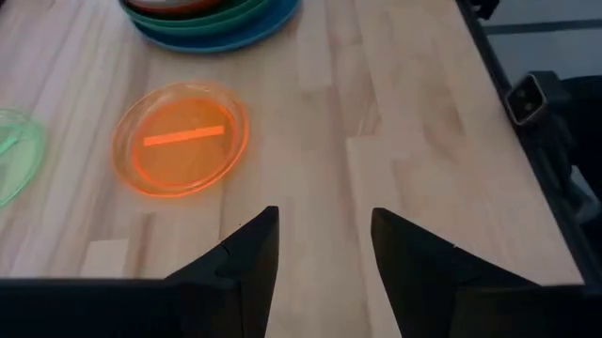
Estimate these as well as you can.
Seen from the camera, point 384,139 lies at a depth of 342 mm.
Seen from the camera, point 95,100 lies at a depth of 381 mm.
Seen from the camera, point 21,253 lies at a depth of 295 mm.
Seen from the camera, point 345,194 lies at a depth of 314 mm.
